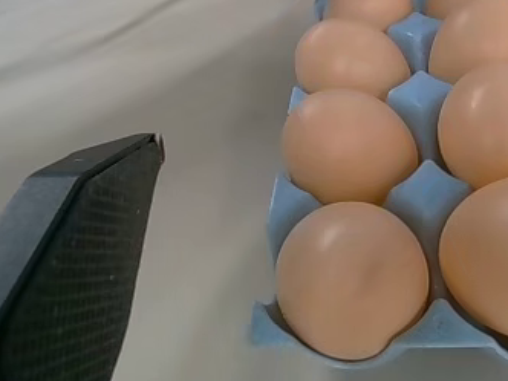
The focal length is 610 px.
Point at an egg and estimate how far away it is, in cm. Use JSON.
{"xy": [354, 279], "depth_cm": 15.0}
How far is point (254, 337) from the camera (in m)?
0.156
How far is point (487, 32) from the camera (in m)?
0.238
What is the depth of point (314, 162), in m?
0.194
